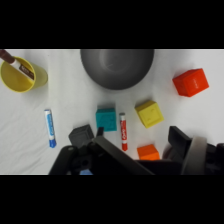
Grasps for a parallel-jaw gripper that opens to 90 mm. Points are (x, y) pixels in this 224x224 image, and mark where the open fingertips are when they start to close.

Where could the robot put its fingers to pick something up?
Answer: [[183, 98], [194, 66]]

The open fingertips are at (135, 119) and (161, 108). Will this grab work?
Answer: Yes

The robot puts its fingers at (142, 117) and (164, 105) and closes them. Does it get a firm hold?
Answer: No

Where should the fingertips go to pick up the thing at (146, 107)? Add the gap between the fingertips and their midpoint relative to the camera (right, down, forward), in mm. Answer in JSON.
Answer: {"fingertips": [[136, 119], [159, 107]], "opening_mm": 79, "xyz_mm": [108, -1, 368]}

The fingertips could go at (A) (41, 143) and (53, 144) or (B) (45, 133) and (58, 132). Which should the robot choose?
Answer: B

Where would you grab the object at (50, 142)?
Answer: [[45, 129], [57, 128]]

